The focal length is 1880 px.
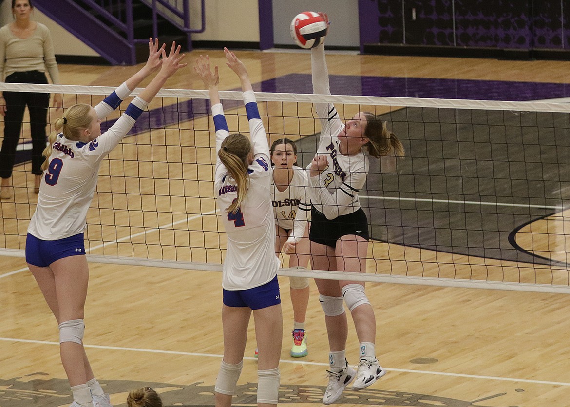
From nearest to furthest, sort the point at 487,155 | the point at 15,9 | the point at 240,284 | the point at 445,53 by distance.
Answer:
1. the point at 240,284
2. the point at 15,9
3. the point at 487,155
4. the point at 445,53

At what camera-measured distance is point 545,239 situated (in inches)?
663

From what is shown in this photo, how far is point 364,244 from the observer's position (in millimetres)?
10742

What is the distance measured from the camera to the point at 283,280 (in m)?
15.4

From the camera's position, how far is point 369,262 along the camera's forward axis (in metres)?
16.0

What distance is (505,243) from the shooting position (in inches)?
656

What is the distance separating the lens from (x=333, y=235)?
35.4 ft

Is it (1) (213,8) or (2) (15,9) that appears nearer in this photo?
(2) (15,9)

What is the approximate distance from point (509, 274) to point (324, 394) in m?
4.29

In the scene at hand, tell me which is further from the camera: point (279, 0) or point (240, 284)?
point (279, 0)

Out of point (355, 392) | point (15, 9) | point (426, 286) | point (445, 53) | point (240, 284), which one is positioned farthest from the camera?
point (445, 53)

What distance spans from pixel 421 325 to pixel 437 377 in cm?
180

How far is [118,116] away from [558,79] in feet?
27.2

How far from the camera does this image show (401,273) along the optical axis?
15312 millimetres

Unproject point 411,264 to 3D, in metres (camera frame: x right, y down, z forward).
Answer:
(1.06, 0.51, 15.80)

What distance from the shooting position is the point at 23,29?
19.3 meters

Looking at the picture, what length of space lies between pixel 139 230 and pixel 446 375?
7.02m

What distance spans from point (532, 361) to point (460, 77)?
2092 centimetres

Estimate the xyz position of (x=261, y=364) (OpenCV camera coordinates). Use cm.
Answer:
(-12, 81, 949)

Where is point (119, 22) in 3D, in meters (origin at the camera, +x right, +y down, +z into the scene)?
(-3.29, -3.59, 37.28)

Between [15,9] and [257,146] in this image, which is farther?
[15,9]

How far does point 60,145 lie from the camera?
10164 millimetres

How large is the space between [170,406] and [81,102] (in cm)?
1839
